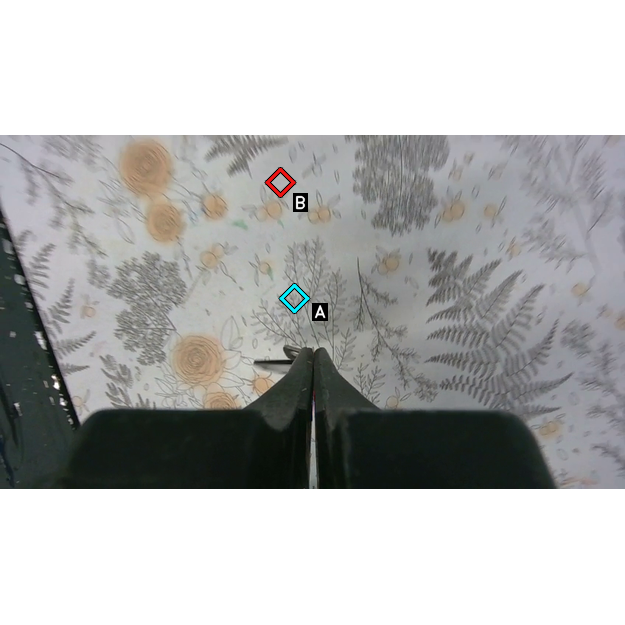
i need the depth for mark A 23.8 centimetres.
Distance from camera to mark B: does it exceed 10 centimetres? Yes.
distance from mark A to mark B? 8.4 centimetres.
